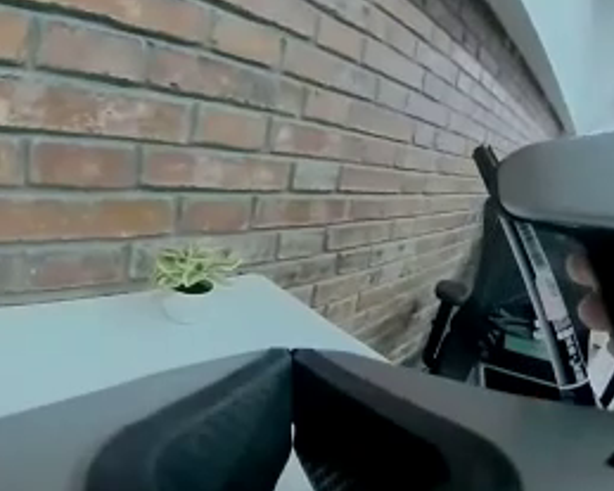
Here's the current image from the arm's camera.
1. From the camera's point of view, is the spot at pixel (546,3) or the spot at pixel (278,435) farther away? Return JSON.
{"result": "spot at pixel (546,3)"}
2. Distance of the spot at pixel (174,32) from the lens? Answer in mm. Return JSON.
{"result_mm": 334}
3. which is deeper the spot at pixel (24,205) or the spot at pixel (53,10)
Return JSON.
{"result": "spot at pixel (24,205)"}
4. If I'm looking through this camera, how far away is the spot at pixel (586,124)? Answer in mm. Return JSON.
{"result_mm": 2555}
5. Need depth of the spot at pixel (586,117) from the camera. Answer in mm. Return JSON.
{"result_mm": 2478}
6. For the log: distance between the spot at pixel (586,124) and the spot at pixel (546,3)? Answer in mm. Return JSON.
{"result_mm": 2369}
